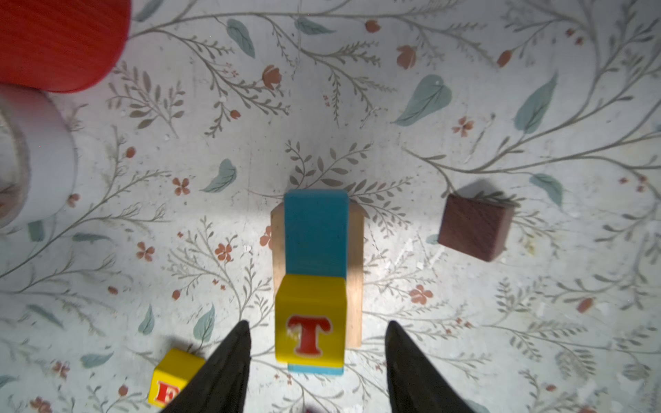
Question: If the jaws kept going straight ahead, would they pass within 2 inches of the blue plank seen at x=315, y=208? (Y/N)
Answer: Y

Question: What direction, left or right, puts the gripper in line with the red cup?
Answer: left

Question: What lateral and vertical jog brings the TCP onto the line toward the yellow cube seen at x=311, y=297? (in inches)
Answer: left: 0.1 inches; up: 0.6 inches

